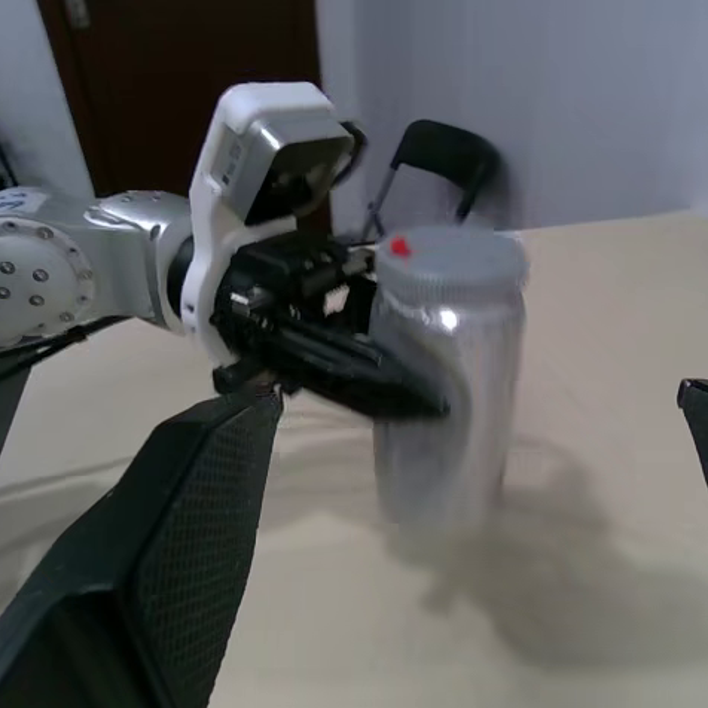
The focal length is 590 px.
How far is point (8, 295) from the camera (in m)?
0.232
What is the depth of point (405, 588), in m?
0.305
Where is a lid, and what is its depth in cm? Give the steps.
Position in the image: (443, 264)
Endpoints: (375, 264), (527, 264)
Apparent span = 527 - 375 = 152 px
Physical span ≈ 5.2 cm
Distance = focal length * physical span / apparent span = 590 * 5.2 / 152 = 20.2 cm
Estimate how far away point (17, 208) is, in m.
0.232
